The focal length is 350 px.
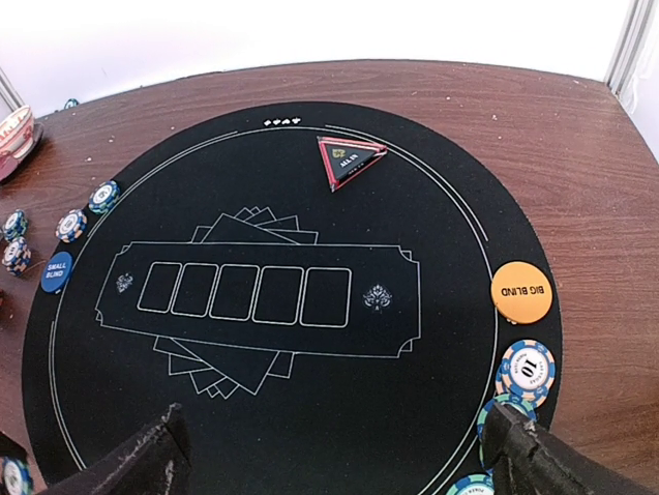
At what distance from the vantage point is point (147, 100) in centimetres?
46.0

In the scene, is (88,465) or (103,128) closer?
(88,465)

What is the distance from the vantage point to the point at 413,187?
11.58 inches

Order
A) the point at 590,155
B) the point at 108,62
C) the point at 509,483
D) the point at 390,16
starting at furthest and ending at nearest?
1. the point at 108,62
2. the point at 390,16
3. the point at 590,155
4. the point at 509,483

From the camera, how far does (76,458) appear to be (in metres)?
0.192

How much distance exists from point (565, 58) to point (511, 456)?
0.546 m

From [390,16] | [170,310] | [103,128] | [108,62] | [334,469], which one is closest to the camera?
[334,469]

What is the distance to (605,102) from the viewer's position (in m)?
0.348

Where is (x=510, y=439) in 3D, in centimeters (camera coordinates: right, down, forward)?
(4.9, 5.2, 7.7)

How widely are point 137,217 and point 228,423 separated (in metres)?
0.224

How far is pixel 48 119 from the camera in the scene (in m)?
0.526

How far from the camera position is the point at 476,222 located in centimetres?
26.7

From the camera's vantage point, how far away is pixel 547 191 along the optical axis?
0.279 metres

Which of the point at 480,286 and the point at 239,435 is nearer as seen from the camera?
the point at 239,435

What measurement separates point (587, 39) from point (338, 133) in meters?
0.407

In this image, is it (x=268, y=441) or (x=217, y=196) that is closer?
(x=268, y=441)

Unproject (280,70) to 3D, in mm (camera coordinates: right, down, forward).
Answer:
(-68, -244, 443)

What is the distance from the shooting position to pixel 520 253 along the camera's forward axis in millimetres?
246

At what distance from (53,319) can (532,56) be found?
2.216 ft

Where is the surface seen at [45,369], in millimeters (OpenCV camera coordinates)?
(-263, 112, 237)

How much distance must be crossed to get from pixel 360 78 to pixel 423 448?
402 millimetres

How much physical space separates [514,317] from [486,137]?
7.71 inches

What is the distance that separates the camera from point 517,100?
35.5 cm
